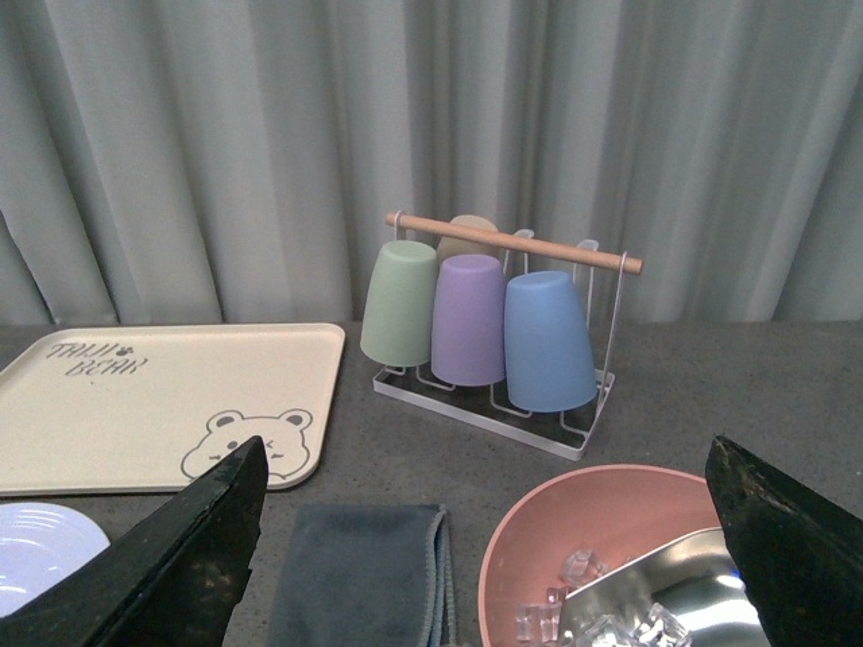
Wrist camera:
Q: How much more forward travel do the fingers need to be level with the pink bowl at x=567, y=527? [inches] A rough figure will do.
A: approximately 6 inches
Q: Is the pink bowl at x=567, y=527 to the gripper's left or to its right?
A: right
